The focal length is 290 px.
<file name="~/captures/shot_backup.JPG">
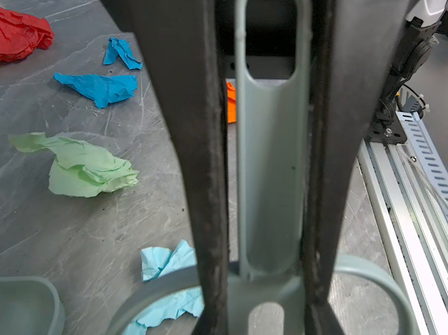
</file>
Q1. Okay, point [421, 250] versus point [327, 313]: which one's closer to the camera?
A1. Point [327, 313], it seems.

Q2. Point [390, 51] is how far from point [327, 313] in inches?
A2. I get 3 inches.

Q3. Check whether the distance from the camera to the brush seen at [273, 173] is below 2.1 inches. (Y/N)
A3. N

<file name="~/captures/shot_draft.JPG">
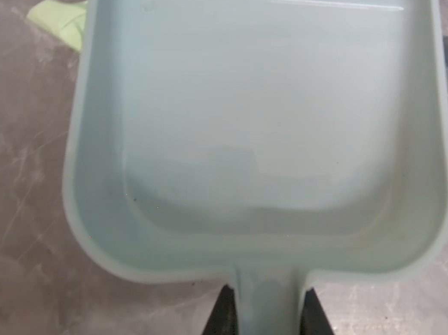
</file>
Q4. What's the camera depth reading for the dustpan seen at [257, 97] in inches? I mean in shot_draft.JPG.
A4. Looks like 4 inches.

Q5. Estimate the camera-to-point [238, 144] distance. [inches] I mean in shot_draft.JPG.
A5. It's 4 inches away.

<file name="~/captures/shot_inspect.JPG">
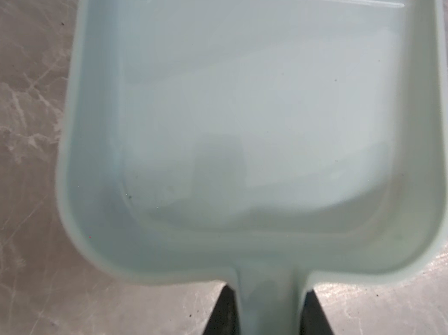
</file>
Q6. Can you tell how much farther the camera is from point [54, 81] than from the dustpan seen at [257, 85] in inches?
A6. 3 inches more distance.

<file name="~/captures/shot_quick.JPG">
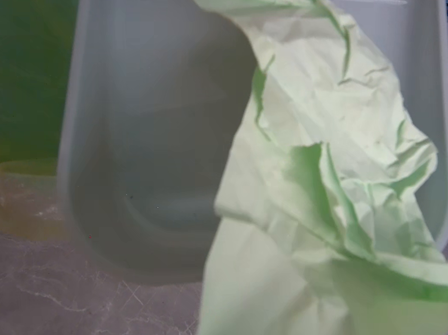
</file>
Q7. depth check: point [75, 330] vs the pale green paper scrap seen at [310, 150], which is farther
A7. I'd go with point [75, 330].

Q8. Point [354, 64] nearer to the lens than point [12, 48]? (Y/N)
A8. Y

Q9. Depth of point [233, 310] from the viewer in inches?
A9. Somewhere near 3 inches.

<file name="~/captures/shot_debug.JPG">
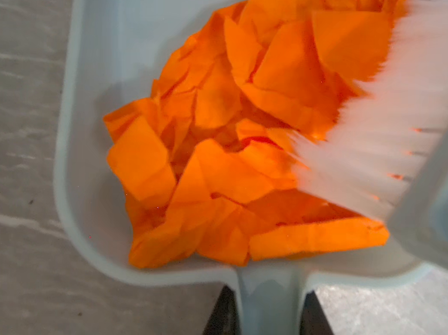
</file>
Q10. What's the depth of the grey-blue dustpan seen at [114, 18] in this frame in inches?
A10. It's 4 inches away.

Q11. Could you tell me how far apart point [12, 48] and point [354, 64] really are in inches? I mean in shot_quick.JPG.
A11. I get 10 inches.

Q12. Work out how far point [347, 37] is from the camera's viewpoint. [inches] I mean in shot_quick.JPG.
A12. It's roughly 3 inches from the lens.

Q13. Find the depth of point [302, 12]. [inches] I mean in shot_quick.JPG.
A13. Point [302, 12] sits about 3 inches away.

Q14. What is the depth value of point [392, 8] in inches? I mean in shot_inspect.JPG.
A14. I'd say 4 inches.

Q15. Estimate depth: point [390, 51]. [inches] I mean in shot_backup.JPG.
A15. Maybe 2 inches.

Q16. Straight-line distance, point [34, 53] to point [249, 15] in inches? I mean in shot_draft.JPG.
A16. Roughly 5 inches in a straight line.

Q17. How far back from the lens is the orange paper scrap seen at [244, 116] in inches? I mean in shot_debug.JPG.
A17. It's 4 inches away.

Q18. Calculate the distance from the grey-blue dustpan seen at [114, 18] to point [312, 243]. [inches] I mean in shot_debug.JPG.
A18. approx 4 inches

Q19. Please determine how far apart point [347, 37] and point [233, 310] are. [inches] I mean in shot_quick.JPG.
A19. Somewhere around 3 inches.

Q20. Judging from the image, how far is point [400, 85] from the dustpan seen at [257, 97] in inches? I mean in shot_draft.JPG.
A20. I'd say 2 inches.

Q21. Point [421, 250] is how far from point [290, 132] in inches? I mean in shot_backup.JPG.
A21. Somewhere around 13 inches.

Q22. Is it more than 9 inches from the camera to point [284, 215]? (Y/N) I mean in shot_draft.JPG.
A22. N

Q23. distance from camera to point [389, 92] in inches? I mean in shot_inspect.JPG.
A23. Maybe 4 inches.

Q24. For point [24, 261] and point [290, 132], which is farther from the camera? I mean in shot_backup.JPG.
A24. Point [24, 261].

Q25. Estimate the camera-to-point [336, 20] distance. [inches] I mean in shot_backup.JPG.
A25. Somewhere near 2 inches.

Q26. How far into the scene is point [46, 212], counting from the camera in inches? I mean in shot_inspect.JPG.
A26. Somewhere near 7 inches.

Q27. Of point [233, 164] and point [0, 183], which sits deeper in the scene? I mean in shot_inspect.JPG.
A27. Looks like point [0, 183].

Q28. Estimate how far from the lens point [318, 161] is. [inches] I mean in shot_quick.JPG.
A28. I'd say 3 inches.

